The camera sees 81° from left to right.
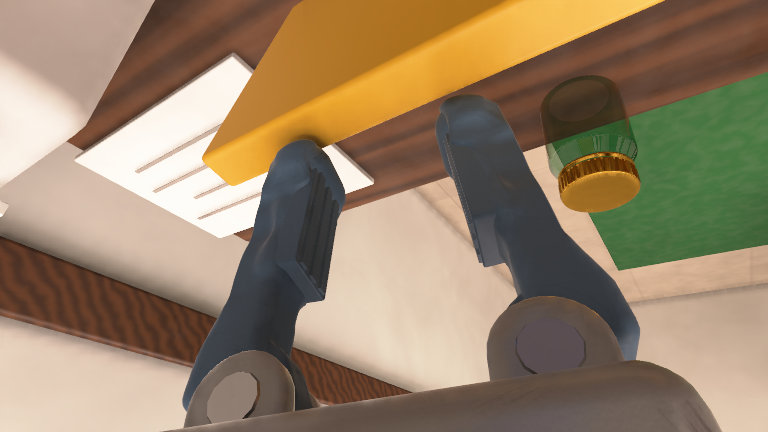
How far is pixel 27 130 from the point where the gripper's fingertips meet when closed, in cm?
18.9

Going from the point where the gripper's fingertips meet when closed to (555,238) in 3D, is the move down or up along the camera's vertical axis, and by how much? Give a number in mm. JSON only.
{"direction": "down", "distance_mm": 20}

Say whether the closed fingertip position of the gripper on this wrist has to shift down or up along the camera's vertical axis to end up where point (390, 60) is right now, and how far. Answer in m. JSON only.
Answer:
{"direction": "up", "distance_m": 0.018}

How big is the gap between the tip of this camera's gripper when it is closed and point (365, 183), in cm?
40.2

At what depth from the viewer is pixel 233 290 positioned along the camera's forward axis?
3.68 inches

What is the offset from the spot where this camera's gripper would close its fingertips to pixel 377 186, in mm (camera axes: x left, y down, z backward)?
(9, -19, -418)

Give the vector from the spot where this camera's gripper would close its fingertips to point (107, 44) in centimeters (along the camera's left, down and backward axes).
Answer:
(14.5, -7.3, -11.2)

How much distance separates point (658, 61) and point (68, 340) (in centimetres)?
82.9

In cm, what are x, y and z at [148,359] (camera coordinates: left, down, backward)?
(40.4, 24.6, -77.0)

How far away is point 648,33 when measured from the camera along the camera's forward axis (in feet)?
1.13

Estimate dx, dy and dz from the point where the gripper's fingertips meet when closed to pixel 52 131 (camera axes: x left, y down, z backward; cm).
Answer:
(15.8, -2.3, -9.1)

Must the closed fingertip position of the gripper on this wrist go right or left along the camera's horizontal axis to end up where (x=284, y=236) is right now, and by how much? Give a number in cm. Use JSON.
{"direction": "left", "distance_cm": 2.3}

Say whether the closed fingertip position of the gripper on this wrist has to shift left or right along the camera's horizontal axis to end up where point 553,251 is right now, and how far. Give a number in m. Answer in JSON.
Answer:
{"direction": "right", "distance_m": 0.028}

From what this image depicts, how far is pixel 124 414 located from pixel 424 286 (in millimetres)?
1114

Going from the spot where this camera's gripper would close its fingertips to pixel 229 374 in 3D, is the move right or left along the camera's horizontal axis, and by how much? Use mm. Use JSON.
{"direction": "left", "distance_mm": 27}

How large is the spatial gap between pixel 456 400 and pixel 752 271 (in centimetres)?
286.7

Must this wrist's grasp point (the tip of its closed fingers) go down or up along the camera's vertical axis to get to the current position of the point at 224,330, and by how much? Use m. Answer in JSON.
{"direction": "down", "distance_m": 0.039}

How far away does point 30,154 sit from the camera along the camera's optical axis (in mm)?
228

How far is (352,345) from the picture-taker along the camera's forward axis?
1236 millimetres

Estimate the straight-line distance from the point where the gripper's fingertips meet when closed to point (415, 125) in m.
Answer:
0.34
